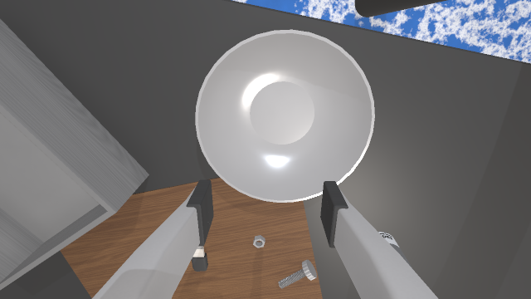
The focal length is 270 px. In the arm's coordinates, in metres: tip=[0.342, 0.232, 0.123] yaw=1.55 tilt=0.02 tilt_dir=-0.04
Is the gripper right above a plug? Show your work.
Plug: at (199, 260)
Spot straight below the gripper: (268, 111)
Gap right in the image: about -0.101 m
Gap up in the image: about -0.234 m
Image right, in the arm's axes = (cos(yaw), sin(yaw)) = (cos(1.55), sin(1.55)) = (0.021, 1.000)
Image up, in the arm's axes = (-sin(yaw), cos(yaw)) = (-1.000, 0.021)
Move = gap right * image right + gap up * image up = -0.101 * (0.021, 1.000) + (-0.234) * (-1.000, 0.021) = (0.232, -0.106) m
Goal = tip + move = (0.342, 0.232) + (0.232, -0.106) = (0.574, 0.126) m
Length of the move = sqrt(0.232^2 + (-0.106)^2) = 0.255 m
Lined up (within 0.02 m)? 0.255 >= 0.02, so no
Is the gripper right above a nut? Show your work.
Nut: at (258, 244)
Spot straight below the gripper: (268, 111)
Gap right in the image: about -0.013 m
Gap up in the image: about -0.207 m
Image right, in the arm's axes = (cos(yaw), sin(yaw)) = (cos(1.55), sin(1.55)) = (0.021, 1.000)
Image up, in the arm's axes = (-sin(yaw), cos(yaw)) = (-1.000, 0.021)
Move = gap right * image right + gap up * image up = -0.013 * (0.021, 1.000) + (-0.207) * (-1.000, 0.021) = (0.207, -0.017) m
Goal = tip + move = (0.342, 0.232) + (0.207, -0.017) = (0.549, 0.215) m
Length of the move = sqrt(0.207^2 + (-0.017)^2) = 0.208 m
Lined up (within 0.02 m)? 0.208 >= 0.02, so no
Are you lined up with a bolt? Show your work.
Bolt: at (299, 274)
Spot straight below the gripper: (268, 111)
Gap right in the image: about 0.051 m
Gap up in the image: about -0.254 m
Image right, in the arm's axes = (cos(yaw), sin(yaw)) = (cos(1.55), sin(1.55)) = (0.021, 1.000)
Image up, in the arm's axes = (-sin(yaw), cos(yaw)) = (-1.000, 0.021)
Move = gap right * image right + gap up * image up = 0.051 * (0.021, 1.000) + (-0.254) * (-1.000, 0.021) = (0.255, 0.046) m
Goal = tip + move = (0.342, 0.232) + (0.255, 0.046) = (0.597, 0.278) m
Length of the move = sqrt(0.255^2 + 0.046^2) = 0.259 m
Lined up (within 0.02 m)? 0.259 >= 0.02, so no
